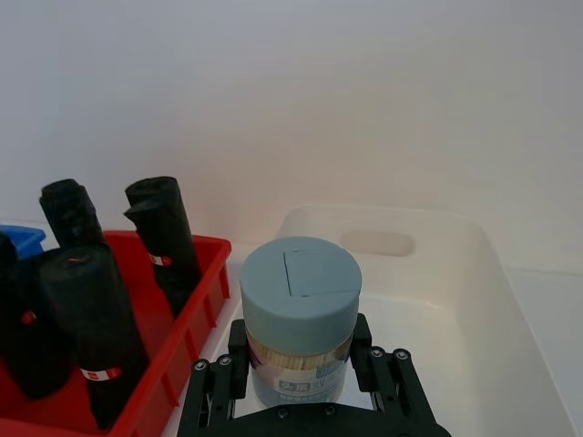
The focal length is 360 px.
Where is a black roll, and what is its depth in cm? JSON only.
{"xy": [86, 291], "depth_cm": 22.6}
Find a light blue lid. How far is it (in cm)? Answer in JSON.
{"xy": [301, 281], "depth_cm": 12.8}
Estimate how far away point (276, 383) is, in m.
0.138
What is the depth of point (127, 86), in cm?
44.7
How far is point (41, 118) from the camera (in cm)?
49.7
